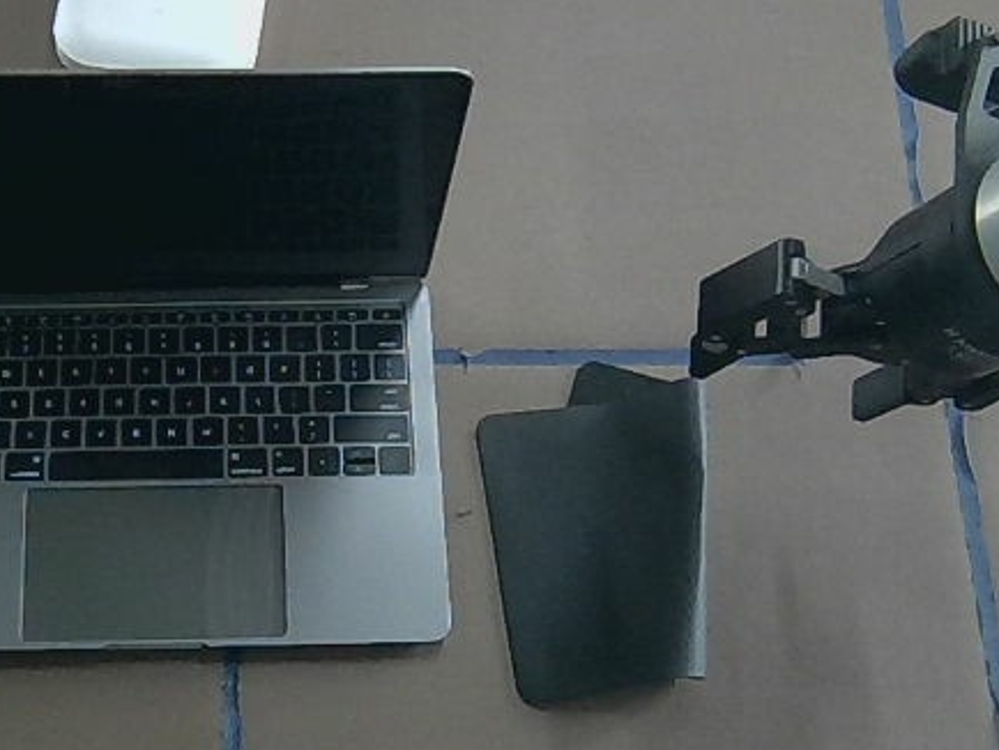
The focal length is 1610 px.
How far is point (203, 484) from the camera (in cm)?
85.9
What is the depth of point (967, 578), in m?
0.854
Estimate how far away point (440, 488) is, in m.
0.863
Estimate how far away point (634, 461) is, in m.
0.864
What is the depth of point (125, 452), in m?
0.861
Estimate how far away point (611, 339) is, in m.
0.901
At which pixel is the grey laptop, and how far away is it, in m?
(153, 366), 0.890 m
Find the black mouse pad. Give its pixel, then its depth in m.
(599, 495), 0.862 m
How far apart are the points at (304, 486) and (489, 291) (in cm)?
16.6
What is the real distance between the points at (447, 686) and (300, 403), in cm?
17.6
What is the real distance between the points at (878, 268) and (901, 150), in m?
0.335
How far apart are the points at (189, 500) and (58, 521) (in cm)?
7.0
